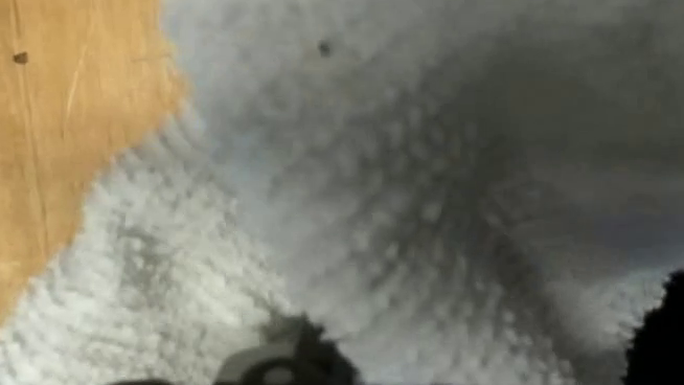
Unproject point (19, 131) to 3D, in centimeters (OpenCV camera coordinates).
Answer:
(-13.4, -2.6, 33.6)

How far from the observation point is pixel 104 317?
0.473 ft

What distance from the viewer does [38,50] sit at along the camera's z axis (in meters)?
0.33

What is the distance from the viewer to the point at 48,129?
33.4cm

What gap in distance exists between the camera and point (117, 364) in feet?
0.47

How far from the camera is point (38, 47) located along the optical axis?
333 mm

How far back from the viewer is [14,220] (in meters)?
0.34

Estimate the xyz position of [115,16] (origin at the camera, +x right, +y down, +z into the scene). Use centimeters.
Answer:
(-9.3, -7.3, 32.7)

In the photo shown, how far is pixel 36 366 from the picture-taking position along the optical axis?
0.481ft

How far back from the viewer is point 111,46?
12.89 inches

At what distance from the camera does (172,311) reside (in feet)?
0.47

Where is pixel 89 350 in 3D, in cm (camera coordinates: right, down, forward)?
(-4.5, 2.9, 14.4)
